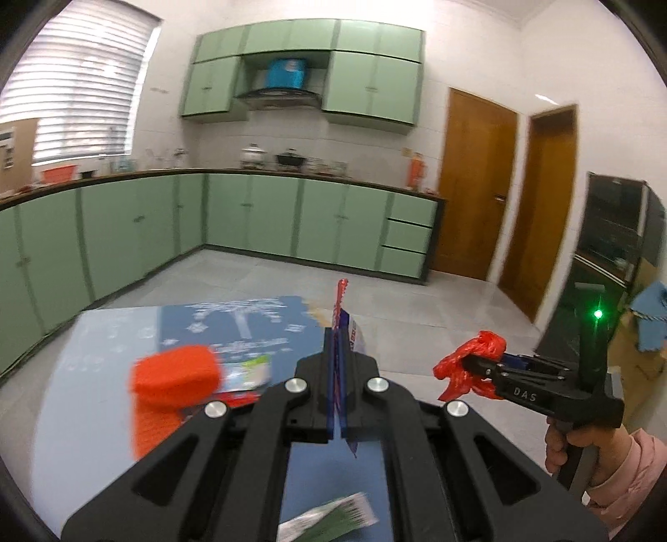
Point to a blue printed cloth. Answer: (249, 325)
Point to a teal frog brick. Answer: not in the image
